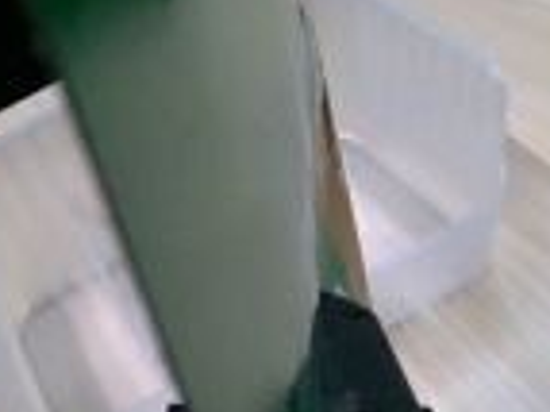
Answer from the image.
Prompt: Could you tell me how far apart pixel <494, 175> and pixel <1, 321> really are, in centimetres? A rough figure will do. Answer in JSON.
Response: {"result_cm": 24}

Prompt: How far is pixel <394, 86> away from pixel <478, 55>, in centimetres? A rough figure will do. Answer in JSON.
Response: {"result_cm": 7}

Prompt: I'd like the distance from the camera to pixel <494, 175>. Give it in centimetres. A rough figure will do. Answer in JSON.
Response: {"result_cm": 36}

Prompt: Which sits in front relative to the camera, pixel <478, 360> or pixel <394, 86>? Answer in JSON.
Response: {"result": "pixel <478, 360>"}

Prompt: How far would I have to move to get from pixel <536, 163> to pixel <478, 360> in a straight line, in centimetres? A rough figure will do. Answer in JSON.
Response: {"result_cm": 12}

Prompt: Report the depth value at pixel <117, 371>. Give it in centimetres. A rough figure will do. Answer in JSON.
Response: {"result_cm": 39}

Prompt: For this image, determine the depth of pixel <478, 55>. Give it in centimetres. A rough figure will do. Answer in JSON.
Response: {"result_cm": 35}

